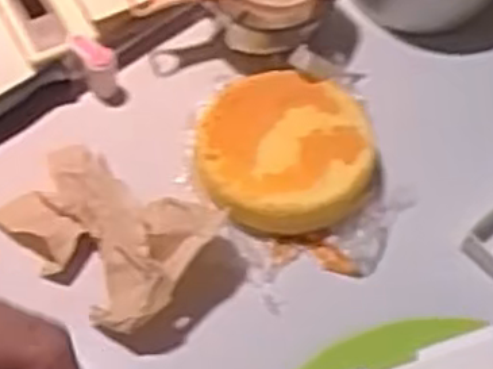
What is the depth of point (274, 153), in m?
0.765
